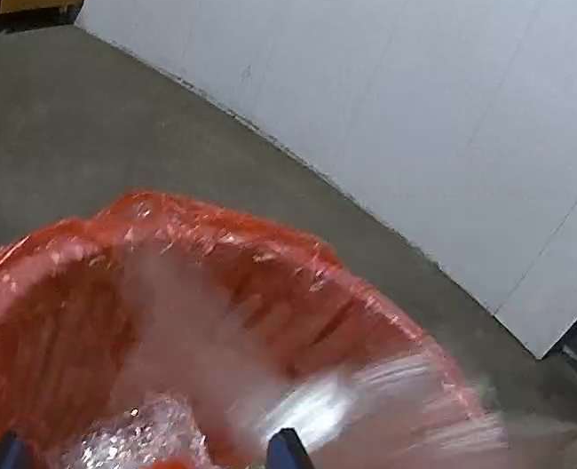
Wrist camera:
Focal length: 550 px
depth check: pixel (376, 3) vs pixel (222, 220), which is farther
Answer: pixel (376, 3)
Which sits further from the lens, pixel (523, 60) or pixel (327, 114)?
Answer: pixel (327, 114)
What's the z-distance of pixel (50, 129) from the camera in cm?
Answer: 125
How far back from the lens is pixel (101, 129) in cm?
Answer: 133
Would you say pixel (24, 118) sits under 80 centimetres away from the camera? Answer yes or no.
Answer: no
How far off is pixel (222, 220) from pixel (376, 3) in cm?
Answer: 121
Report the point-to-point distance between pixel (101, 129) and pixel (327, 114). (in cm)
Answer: 61
